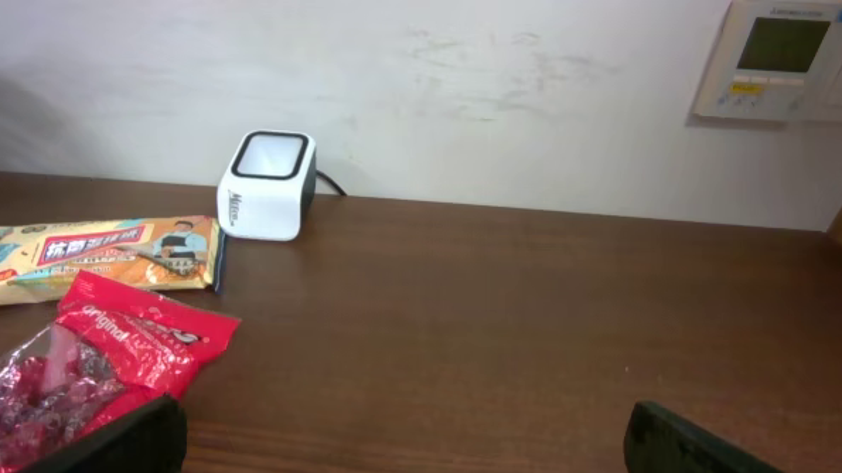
Q1. Looking at the gripper, is the red snack bag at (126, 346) off to its left or its right?
A1. left

Q2. How far does the hand have to reach forward to get level with the red snack bag?
A2. About 16.1 cm.

